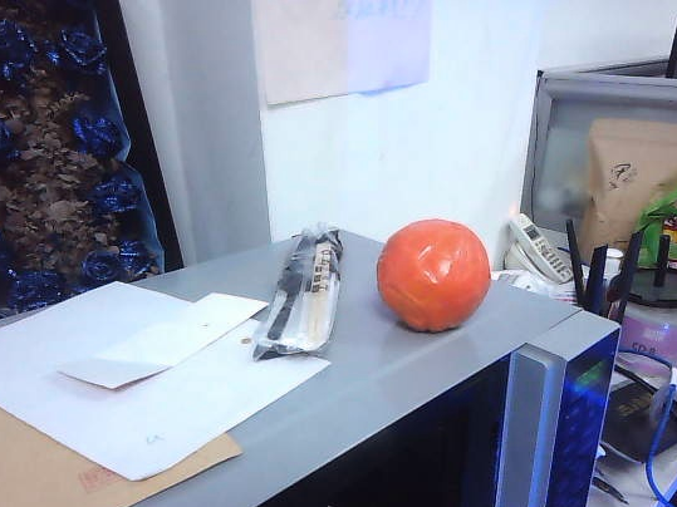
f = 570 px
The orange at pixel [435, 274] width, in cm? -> 7.3 cm
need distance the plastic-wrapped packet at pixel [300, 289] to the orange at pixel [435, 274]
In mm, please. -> 120 mm
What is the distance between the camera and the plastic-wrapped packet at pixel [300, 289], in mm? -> 429 mm
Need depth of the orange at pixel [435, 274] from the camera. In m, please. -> 0.352 m
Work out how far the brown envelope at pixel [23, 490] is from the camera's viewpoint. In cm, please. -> 25.5 cm
